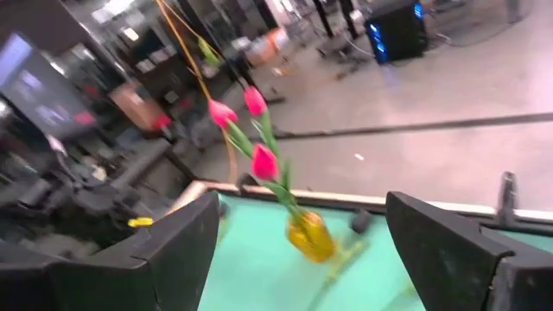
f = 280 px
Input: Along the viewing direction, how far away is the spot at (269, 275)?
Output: 566 mm.
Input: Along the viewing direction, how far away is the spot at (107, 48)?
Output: 3418 mm.
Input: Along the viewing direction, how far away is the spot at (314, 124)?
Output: 2742 mm.
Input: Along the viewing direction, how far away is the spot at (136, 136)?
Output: 2530 mm.
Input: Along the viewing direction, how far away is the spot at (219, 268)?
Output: 647 mm.
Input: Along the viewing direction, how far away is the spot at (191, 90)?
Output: 2558 mm.
